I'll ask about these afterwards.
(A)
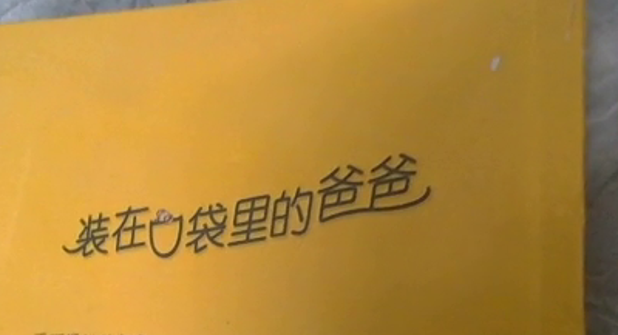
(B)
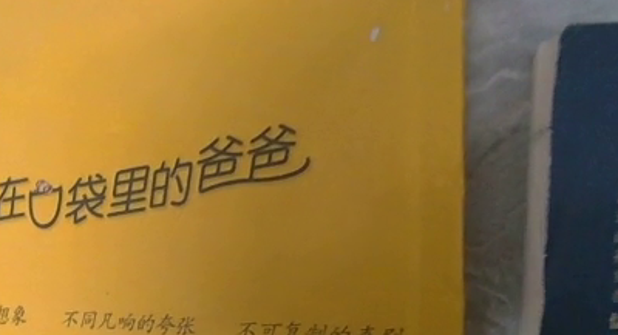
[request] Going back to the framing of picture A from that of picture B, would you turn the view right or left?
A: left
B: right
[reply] A: left
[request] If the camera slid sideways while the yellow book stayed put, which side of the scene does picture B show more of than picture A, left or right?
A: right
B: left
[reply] A: right
